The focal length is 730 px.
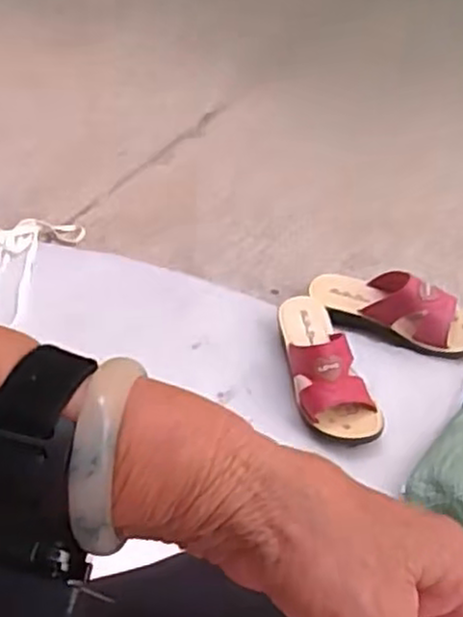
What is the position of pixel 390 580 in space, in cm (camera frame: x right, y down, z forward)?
(4.6, 7.8, 19.9)

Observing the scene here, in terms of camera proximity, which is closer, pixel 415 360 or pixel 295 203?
pixel 415 360

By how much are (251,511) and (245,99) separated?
126.9 cm

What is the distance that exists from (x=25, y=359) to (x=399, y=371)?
76.7 cm

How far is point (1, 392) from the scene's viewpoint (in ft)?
0.742

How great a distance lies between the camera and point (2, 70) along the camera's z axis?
1593 mm

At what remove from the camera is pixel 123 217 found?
118.3cm

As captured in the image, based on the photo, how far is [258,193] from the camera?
1206 millimetres

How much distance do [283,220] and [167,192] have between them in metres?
0.200

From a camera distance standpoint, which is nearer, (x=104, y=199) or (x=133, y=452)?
(x=133, y=452)

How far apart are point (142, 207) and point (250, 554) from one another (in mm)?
1025

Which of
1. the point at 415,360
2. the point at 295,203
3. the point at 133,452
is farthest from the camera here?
the point at 295,203

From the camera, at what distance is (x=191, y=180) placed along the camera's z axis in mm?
1248

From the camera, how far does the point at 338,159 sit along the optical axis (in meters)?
1.268

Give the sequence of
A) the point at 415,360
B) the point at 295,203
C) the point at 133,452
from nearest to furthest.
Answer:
the point at 133,452
the point at 415,360
the point at 295,203

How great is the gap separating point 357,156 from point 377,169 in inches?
1.90

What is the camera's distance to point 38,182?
1.313 metres

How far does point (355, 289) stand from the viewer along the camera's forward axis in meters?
1.011

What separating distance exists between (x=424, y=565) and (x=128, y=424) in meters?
0.099

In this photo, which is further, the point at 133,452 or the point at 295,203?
the point at 295,203

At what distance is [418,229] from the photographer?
113.3 cm

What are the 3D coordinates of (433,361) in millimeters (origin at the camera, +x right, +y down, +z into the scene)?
(257, 71, 939)

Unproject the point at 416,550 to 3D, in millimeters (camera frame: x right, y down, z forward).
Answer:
(55, 72, 209)
